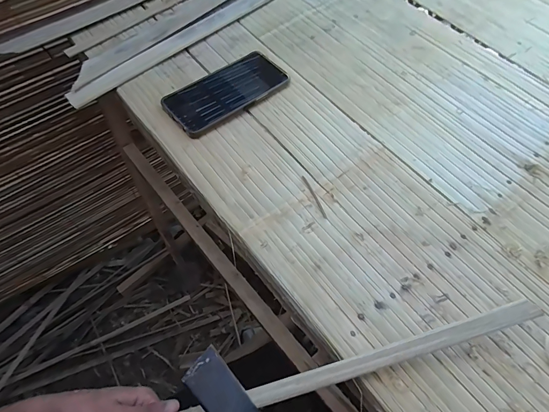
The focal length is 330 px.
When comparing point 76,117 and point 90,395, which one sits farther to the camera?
point 76,117

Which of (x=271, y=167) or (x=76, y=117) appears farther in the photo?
(x=76, y=117)

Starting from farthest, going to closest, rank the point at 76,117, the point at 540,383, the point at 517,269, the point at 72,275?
the point at 72,275 → the point at 76,117 → the point at 517,269 → the point at 540,383

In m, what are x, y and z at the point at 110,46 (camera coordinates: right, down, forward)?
(-0.240, -0.233, 0.490)

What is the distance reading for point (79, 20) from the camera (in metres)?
0.528

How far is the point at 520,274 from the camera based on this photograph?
1.151 ft

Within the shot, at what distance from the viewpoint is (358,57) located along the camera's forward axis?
502mm

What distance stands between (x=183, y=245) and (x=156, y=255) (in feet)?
0.359

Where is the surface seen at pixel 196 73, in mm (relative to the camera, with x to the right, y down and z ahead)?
(-116, -196, 497)

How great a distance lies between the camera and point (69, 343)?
991 mm

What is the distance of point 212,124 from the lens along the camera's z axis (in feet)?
1.409

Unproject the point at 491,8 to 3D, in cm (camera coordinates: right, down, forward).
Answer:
(37.4, -34.0, 57.6)

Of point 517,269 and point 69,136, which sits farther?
point 69,136

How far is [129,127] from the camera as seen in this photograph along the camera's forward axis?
70.9cm

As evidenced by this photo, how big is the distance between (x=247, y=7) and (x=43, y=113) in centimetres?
45.6

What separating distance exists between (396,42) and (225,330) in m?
0.936

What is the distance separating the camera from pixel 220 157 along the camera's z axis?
41.3 cm

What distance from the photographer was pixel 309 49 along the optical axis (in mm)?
517

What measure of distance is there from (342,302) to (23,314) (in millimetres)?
1147

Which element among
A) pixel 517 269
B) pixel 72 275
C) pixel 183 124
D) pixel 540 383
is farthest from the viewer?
pixel 72 275

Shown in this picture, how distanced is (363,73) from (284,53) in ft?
0.406

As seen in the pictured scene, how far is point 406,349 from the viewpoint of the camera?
280 mm

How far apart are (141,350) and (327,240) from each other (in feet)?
3.039
